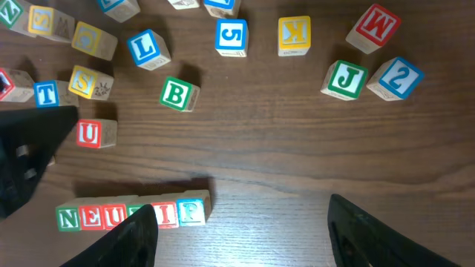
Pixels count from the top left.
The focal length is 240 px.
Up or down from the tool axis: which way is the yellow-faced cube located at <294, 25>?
up
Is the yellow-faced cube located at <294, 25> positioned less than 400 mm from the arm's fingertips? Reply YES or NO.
YES
